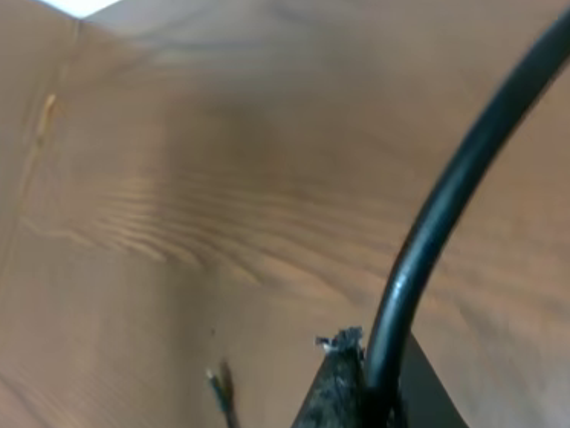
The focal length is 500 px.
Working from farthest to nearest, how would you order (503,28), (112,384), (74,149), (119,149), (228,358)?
(74,149) > (119,149) > (112,384) > (228,358) > (503,28)

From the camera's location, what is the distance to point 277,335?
1.169 feet

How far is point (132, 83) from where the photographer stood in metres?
0.65

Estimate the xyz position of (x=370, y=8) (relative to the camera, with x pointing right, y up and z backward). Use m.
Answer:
(0.068, 0.163, -0.382)

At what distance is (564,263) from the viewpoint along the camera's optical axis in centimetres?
23.1

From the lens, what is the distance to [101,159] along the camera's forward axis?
0.64 metres

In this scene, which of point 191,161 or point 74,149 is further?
point 74,149

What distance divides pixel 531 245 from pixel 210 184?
299mm

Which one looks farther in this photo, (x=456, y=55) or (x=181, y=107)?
(x=181, y=107)

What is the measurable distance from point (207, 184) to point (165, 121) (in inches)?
5.10

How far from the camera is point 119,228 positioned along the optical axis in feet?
1.84

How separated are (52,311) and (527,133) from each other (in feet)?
1.82

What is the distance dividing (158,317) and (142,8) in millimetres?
448

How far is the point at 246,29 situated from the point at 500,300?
1.219 ft

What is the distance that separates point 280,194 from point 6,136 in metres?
0.58

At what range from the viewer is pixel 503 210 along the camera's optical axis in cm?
26.1

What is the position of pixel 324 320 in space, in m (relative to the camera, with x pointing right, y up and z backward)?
(0.027, -0.070, -0.330)

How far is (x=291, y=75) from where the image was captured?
428mm

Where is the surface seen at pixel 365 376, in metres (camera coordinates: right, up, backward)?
(0.013, -0.026, -0.078)

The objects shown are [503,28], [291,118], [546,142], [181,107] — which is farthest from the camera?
[181,107]

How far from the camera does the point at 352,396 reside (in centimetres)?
7.4

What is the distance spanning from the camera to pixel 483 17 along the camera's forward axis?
304 mm

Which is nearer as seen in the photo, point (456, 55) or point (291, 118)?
point (456, 55)
